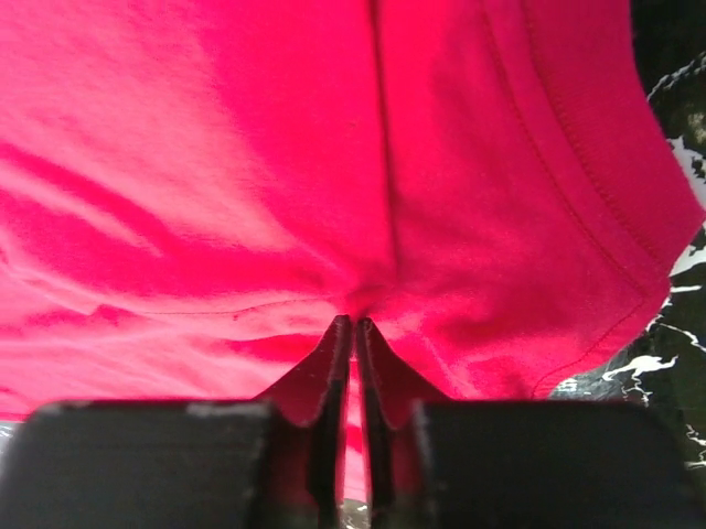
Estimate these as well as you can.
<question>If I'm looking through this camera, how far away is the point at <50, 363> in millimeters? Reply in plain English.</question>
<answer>I'd estimate 257 mm.</answer>
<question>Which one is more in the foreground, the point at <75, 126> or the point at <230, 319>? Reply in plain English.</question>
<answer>That would be the point at <75, 126>.</answer>
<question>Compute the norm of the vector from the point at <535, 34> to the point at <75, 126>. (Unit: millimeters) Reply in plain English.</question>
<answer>roughly 117 mm</answer>
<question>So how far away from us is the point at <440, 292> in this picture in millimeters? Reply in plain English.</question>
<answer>The camera is 130 mm from the point at <440, 292>.</answer>
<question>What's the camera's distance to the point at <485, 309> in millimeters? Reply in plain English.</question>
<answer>129 mm.</answer>
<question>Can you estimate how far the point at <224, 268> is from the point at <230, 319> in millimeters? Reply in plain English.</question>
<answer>Close to 26 mm.</answer>
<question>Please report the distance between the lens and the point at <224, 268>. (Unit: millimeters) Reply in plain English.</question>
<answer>It's roughly 142 mm from the lens.</answer>
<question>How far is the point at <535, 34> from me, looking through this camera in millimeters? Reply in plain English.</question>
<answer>Maybe 80 mm.</answer>
